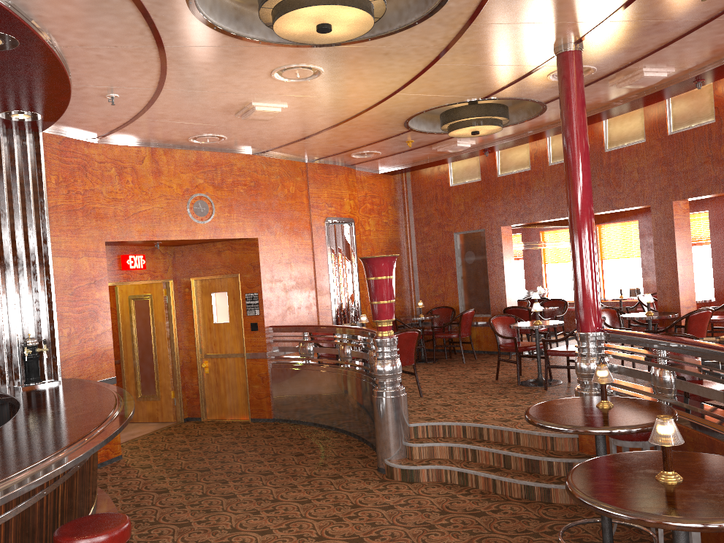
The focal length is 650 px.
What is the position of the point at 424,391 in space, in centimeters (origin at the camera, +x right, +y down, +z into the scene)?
(76, 144, 779)

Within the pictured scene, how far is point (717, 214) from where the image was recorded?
1016 cm

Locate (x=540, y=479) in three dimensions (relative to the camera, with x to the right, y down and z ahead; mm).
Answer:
(1419, 1650, 5111)

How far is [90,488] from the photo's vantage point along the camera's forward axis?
14.4 ft

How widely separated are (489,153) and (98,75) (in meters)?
6.17

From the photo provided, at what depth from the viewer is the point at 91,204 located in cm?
716

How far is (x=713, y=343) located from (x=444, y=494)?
2438mm

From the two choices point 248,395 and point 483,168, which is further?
point 483,168

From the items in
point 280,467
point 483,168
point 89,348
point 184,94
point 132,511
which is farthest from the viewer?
point 483,168

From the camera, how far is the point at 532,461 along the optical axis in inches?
208

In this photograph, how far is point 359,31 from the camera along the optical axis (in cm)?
422

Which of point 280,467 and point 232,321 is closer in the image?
point 280,467

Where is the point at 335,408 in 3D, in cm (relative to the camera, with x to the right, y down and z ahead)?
(-32, 164, 778)

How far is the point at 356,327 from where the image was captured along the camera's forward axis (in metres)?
7.30

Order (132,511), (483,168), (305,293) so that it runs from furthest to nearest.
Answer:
(483,168) > (305,293) > (132,511)

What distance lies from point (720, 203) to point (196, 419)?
856 cm

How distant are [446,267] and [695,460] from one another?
27.8ft

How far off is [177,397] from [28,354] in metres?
3.05

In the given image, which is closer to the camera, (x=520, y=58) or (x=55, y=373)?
(x=520, y=58)

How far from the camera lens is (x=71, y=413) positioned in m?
4.55

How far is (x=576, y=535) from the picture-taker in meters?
4.34

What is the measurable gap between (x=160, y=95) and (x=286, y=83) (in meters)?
1.15

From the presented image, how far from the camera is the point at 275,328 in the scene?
8.57 metres
